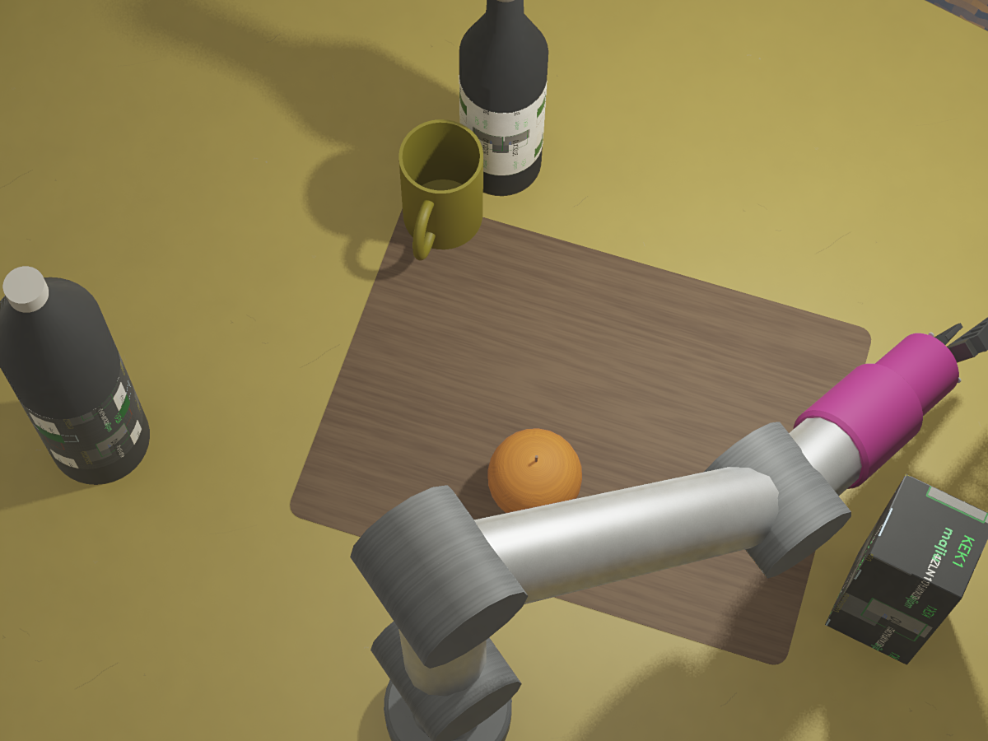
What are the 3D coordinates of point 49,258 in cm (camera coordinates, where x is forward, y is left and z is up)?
(176.3, 40.5, 10.2)

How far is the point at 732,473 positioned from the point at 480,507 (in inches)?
13.06

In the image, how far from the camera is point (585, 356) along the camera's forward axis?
5.674 ft

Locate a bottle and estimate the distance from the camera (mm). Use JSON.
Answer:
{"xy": [70, 377], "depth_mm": 1471}

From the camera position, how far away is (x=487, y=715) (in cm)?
147.5

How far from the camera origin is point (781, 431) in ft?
4.724

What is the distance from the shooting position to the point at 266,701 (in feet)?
5.269

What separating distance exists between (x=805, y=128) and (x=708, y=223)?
0.459 ft

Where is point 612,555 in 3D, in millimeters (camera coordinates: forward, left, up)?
(1298, -79, -124)

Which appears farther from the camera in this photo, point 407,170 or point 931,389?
point 407,170

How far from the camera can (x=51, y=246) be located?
5.800ft

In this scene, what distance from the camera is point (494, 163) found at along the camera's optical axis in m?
1.736

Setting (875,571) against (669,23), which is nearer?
(875,571)

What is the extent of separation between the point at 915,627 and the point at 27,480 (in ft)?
2.500

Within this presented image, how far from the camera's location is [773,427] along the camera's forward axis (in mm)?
1433

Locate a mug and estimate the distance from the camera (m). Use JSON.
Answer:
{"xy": [441, 168], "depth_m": 1.774}

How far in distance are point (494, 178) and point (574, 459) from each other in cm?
29.2

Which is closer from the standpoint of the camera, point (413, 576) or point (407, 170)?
point (413, 576)

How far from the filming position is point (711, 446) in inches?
66.81
